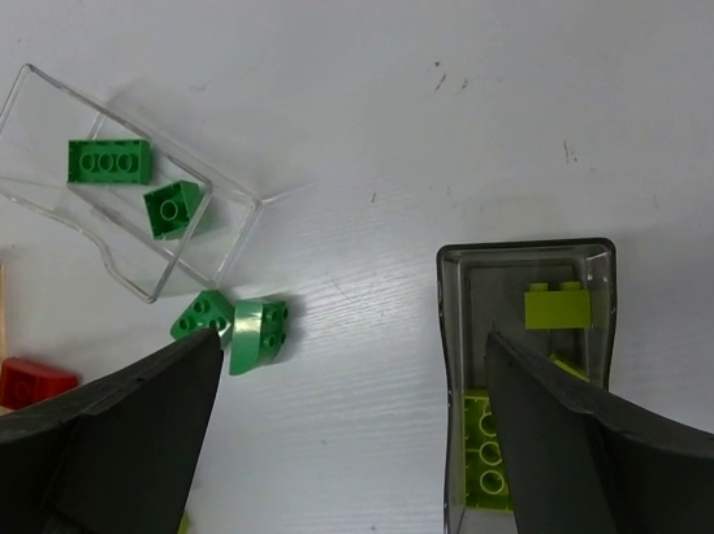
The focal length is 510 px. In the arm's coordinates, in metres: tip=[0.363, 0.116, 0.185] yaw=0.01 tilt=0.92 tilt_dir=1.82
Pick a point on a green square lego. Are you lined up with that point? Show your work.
Green square lego: pixel (565, 307)
Spot straight below the gripper: (445, 313)
Error right in the image: about 0.066 m
Error up in the image: about 0.006 m
Image right, in the arm's axes = (cos(yaw), sin(yaw)) = (cos(0.01), sin(0.01)) = (1.000, 0.010)
Image up, in the arm's axes = (-sin(yaw), cos(yaw)) = (-0.010, 1.000)
Move = error right * image right + error up * image up = 0.066 * (1.000, 0.010) + 0.006 * (-0.010, 1.000) = (0.066, 0.007) m
Goal = tip + move = (0.363, 0.116) + (0.066, 0.007) = (0.429, 0.123) m
Length of the move = sqrt(0.066^2 + 0.007^2) = 0.066 m
Lined up (within 0.02 m)? 0.066 >= 0.02, so no
